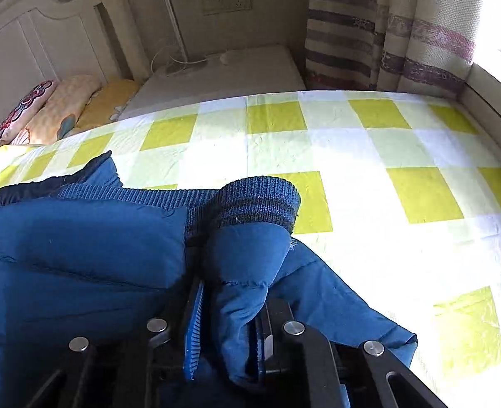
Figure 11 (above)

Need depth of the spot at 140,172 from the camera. About 22.5 centimetres.
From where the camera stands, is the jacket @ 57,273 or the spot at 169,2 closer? The jacket @ 57,273 is closer.
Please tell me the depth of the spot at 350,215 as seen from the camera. It's roughly 16.5 centimetres from the lens.
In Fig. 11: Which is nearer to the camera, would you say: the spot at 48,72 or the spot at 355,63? Looks like the spot at 355,63.
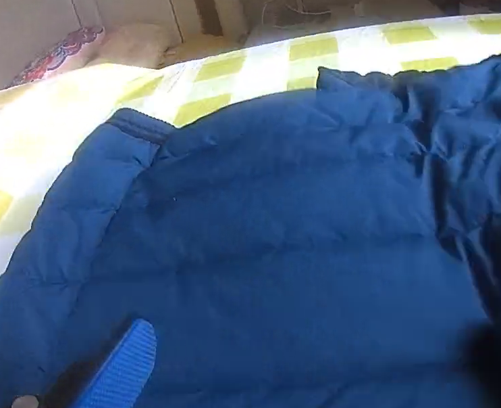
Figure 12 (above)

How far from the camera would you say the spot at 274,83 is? Depth: 42.2 centimetres.
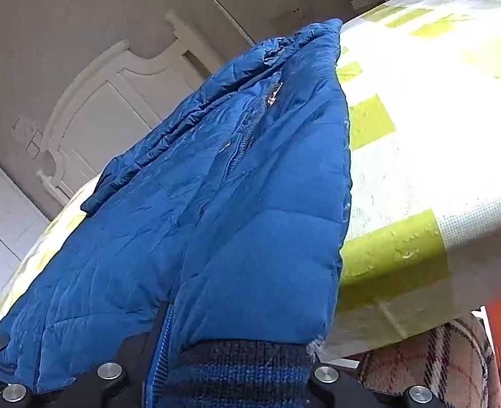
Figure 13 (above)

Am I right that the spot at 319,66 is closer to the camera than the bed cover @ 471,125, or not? Nope.
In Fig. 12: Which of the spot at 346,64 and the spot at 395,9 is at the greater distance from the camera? The spot at 395,9 is farther.
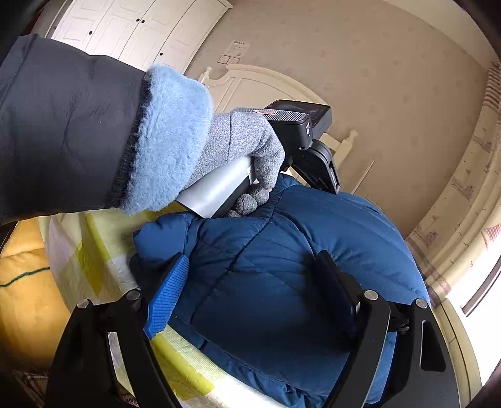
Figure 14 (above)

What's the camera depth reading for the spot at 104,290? The camera is 11.2 centimetres from the spot at 104,290.
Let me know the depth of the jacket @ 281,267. Approximately 10.6 centimetres.
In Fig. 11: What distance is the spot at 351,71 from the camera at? The camera is 57.5 centimetres from the spot at 351,71.
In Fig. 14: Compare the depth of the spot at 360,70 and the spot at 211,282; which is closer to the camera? The spot at 211,282 is the nearer one.
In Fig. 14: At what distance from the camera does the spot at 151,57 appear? About 133.7 centimetres.
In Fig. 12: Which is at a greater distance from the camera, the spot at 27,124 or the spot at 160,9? The spot at 160,9 sits farther back.
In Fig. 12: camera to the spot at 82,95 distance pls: 55.5 centimetres or so.
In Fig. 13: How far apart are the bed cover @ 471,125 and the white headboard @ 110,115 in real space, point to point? roughly 172.3 centimetres
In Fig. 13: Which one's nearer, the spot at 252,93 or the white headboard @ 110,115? The spot at 252,93.
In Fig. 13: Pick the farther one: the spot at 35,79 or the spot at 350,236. It would be the spot at 35,79.
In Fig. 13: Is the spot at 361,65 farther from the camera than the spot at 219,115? Nope.
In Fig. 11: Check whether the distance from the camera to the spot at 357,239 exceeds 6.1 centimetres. Yep.
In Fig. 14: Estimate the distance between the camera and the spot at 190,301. 10.0 centimetres from the camera.
